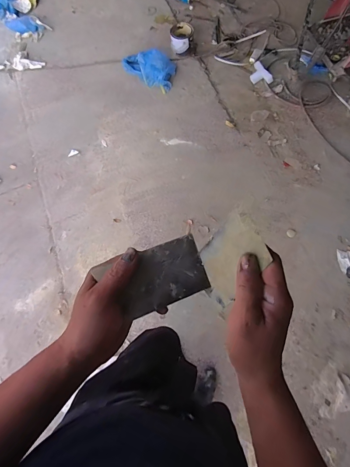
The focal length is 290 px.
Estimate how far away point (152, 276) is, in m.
0.368
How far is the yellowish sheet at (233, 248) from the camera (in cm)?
36.1
